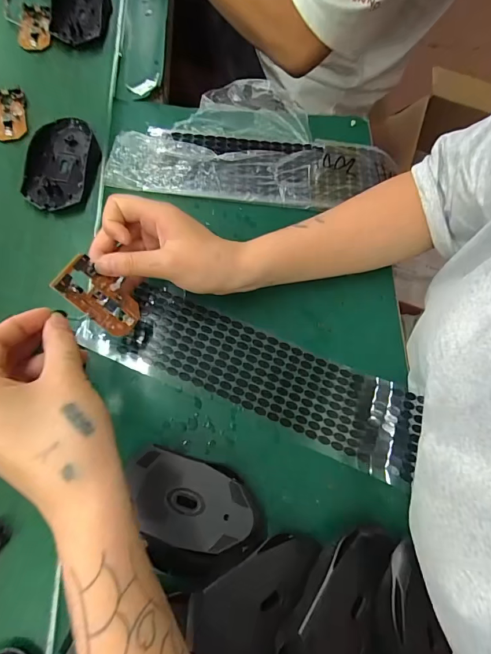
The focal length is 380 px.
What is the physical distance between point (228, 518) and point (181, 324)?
167mm

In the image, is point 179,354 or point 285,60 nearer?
point 179,354

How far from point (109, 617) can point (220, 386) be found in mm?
190

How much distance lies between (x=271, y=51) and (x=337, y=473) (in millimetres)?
510

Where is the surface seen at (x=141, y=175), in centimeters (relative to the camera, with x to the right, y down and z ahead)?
(-10.9, -16.0, 38.8)

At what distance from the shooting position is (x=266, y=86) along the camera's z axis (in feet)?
1.389

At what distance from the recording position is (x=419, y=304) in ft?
2.385

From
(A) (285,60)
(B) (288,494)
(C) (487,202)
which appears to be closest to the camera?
(C) (487,202)

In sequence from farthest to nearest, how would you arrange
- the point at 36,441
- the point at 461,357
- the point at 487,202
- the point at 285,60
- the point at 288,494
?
the point at 285,60 > the point at 288,494 > the point at 487,202 > the point at 461,357 > the point at 36,441

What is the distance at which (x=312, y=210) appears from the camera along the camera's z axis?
1.314 ft

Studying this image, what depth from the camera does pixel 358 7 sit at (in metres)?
0.415

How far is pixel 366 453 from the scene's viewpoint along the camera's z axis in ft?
1.099

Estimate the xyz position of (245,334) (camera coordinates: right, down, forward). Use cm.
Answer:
(0.0, 0.6, 35.8)

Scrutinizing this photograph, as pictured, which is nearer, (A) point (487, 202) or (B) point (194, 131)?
(A) point (487, 202)

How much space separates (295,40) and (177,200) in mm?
269

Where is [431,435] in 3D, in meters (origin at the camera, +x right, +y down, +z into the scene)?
(0.123, 0.072, 0.254)

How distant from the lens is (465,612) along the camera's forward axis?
20.2cm

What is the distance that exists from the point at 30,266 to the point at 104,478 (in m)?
0.767

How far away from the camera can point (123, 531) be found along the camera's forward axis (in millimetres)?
191

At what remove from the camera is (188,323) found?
35.6 cm

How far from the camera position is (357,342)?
36.1 cm

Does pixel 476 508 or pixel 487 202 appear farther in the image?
pixel 487 202

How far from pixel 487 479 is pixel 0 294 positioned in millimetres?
908
